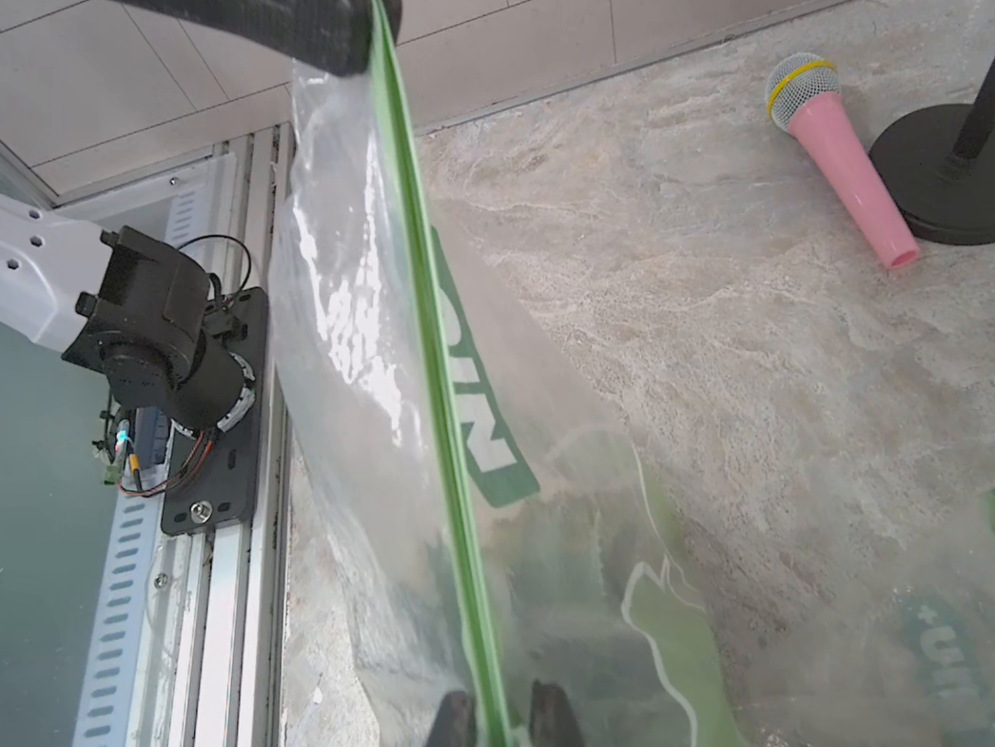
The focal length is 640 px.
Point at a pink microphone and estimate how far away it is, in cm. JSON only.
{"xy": [807, 113], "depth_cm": 47.9}
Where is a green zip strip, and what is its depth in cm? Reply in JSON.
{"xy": [388, 89], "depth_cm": 11.9}
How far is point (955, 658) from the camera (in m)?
0.328
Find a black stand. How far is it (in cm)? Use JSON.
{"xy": [965, 165], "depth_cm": 44.5}
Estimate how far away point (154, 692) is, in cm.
42.4
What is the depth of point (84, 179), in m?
0.739
